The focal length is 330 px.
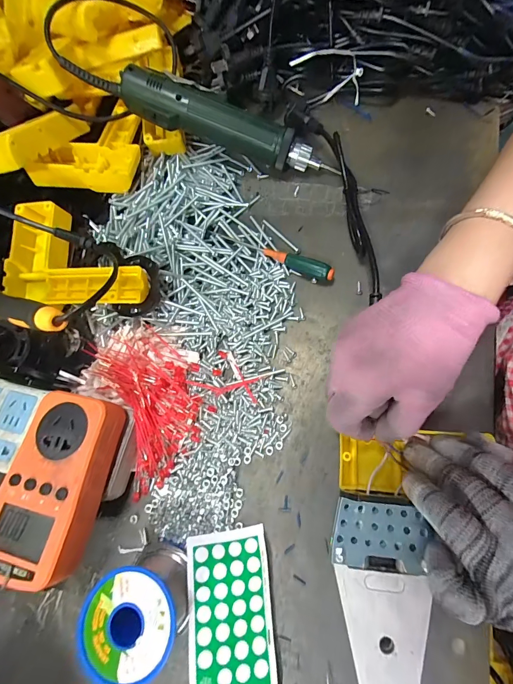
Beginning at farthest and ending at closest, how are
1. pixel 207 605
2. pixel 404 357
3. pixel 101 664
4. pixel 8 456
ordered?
pixel 8 456, pixel 207 605, pixel 101 664, pixel 404 357

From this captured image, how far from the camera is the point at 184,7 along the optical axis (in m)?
0.421

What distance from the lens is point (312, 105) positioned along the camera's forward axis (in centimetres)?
40.1

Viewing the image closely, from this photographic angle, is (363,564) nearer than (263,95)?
Yes

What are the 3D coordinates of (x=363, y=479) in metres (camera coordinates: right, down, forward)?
(0.089, 0.114, 0.269)

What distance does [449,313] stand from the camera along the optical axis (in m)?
0.193

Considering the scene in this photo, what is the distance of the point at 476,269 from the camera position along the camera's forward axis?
0.666ft

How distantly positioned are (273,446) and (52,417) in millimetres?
180

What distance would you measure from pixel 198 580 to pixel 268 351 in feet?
0.629

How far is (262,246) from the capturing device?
0.351m

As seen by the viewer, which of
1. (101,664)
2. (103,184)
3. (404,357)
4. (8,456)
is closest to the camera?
(404,357)

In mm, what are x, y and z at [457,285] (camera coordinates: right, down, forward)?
(128, -36, 202)

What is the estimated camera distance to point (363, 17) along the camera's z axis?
1.184 ft

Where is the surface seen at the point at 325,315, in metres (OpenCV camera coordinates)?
(0.069, -0.027, 0.323)

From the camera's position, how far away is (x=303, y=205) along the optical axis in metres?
0.362

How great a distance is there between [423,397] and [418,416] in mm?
17

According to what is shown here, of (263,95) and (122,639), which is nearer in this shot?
(122,639)

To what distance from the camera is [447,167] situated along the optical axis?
0.346 m

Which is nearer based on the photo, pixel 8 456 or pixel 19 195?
pixel 8 456

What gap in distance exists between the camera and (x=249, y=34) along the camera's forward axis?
38.7 centimetres

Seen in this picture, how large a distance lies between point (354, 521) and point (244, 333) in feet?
0.602

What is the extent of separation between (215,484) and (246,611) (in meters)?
0.093

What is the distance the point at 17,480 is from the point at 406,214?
0.419 meters
